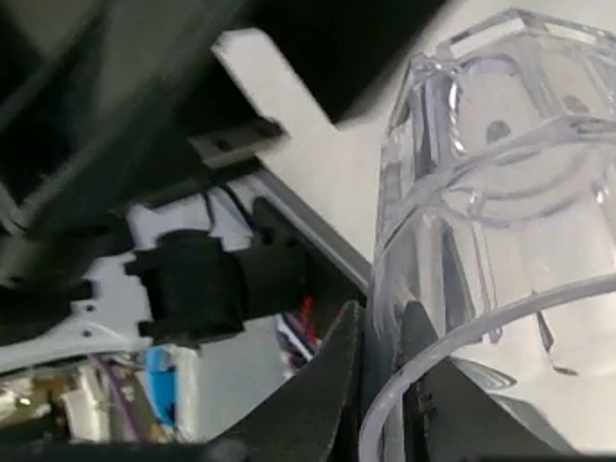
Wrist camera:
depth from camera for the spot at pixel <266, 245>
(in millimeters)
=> 622
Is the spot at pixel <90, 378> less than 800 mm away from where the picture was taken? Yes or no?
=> no
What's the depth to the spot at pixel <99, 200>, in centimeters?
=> 17.6
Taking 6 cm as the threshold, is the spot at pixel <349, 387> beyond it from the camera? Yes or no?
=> yes
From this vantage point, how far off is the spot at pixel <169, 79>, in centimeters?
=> 15.0
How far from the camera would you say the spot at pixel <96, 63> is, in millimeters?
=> 161
